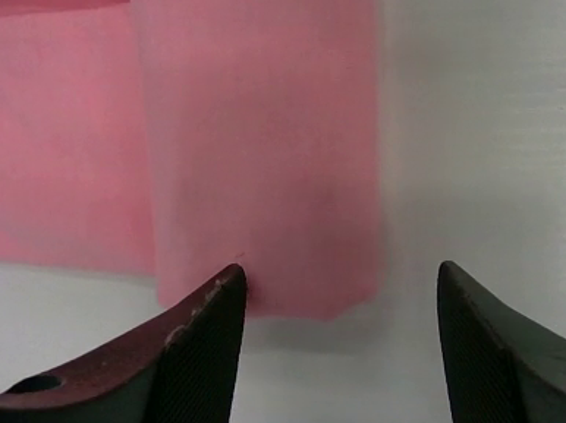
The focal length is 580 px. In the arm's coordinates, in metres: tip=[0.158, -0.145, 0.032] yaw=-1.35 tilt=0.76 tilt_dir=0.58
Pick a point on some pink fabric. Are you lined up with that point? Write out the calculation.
Pink fabric: pixel (120, 69)
Going straight down, the gripper lands at: (358, 256)
Error right in the image ≈ -0.078 m
Error up in the image ≈ 0.055 m
Image right, in the arm's axes = (cos(yaw), sin(yaw)) = (cos(-1.35), sin(-1.35)) = (0.219, -0.976)
Image up, in the arm's axes = (-sin(yaw), cos(yaw)) = (0.976, 0.219)
Move = error right × image right + error up × image up = -0.078 × (0.219, -0.976) + 0.055 × (0.976, 0.219) = (0.037, 0.088) m
New position = tip + move = (0.158, -0.145) + (0.037, 0.088) = (0.195, -0.057) m
Distance to move = √(0.037² + 0.088²) = 0.095 m
Lined up (within 0.02 m)? 0.095 ≥ 0.02, so no
